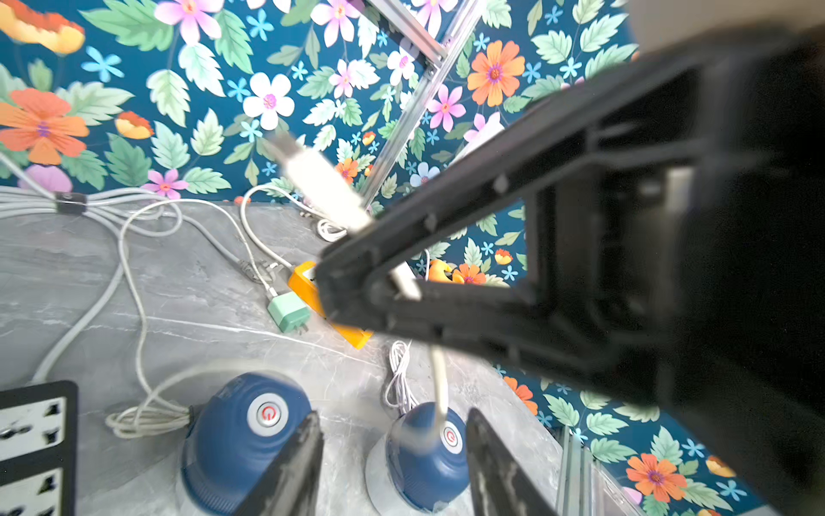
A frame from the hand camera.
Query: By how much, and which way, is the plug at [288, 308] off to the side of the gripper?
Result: 15.6cm to the left.
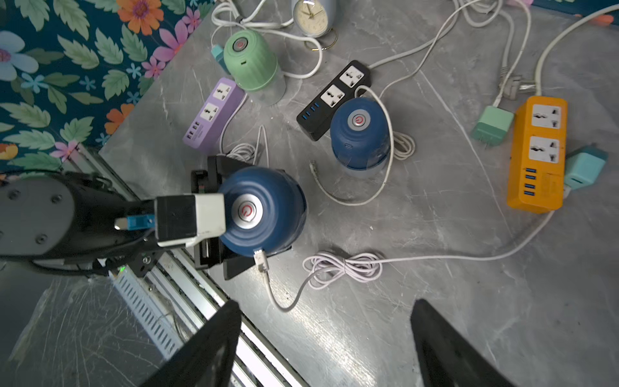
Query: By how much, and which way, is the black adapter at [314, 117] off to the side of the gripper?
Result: 1.2cm to the left.
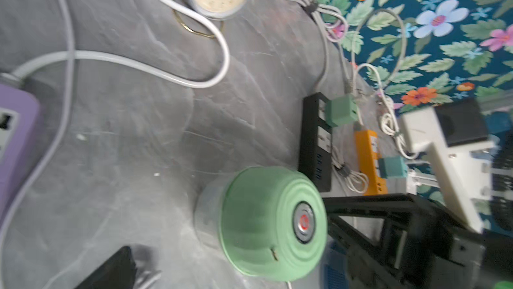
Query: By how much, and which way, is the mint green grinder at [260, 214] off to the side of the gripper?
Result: 1.0cm to the right.
